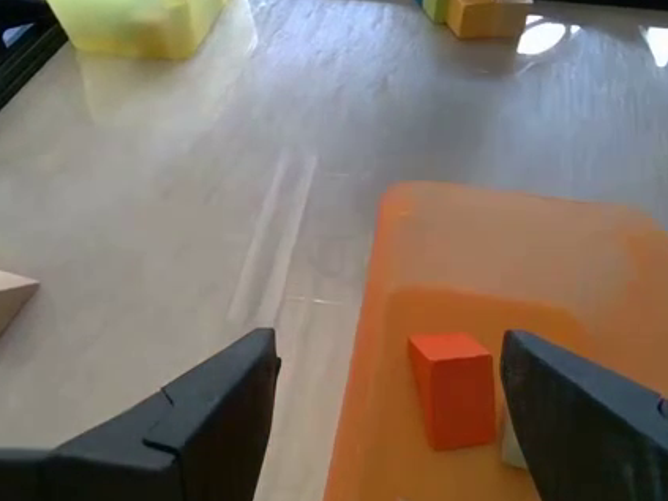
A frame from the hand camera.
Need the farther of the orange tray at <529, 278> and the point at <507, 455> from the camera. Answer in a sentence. The orange tray at <529, 278>, it's more distant.
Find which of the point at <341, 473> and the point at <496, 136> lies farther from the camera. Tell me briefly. Farther: the point at <496, 136>
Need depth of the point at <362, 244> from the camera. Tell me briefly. Roughly 30.6 cm.
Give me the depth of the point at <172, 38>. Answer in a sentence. I'd say 41.2 cm.
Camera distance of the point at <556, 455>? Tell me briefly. Estimated at 8.2 cm.
